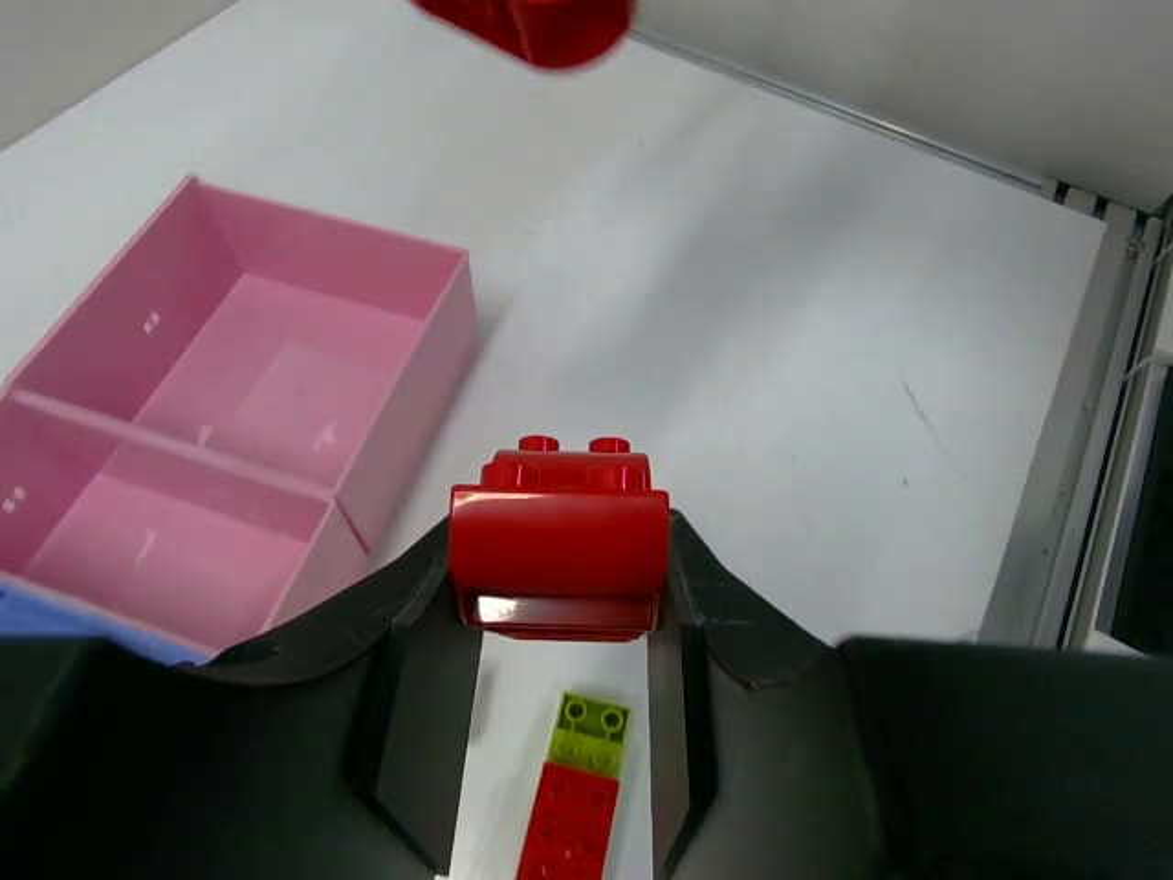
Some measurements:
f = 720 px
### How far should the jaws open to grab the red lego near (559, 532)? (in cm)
3.3

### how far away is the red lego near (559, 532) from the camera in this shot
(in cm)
11.0

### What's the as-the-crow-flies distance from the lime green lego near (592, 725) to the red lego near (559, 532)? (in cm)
22.8

